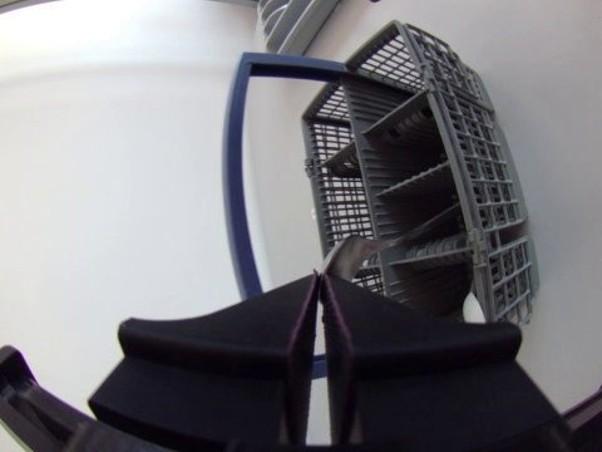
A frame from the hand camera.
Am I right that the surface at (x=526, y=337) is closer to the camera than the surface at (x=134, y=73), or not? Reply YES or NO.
YES.
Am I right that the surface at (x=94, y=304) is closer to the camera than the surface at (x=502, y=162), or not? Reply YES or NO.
NO.
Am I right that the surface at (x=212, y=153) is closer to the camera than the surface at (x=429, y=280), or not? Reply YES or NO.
NO.
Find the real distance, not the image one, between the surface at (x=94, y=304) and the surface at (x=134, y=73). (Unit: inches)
27.5
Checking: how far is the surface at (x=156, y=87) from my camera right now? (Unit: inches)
28.9
